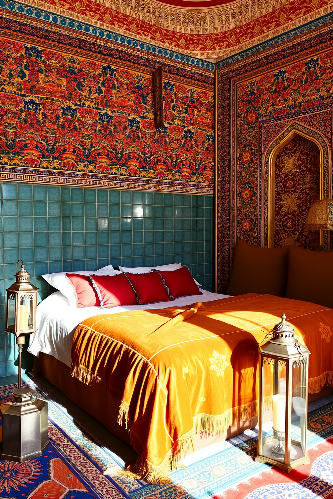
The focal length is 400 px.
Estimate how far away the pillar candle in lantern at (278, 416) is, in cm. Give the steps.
Edges: (278, 394), (278, 431)
True span ~ 24.2 cm
Span in the image = 431 - 394 = 37 px
Depth = focal length * true span / span in the image = 400 * 24.2 / 37 = 261.6 cm
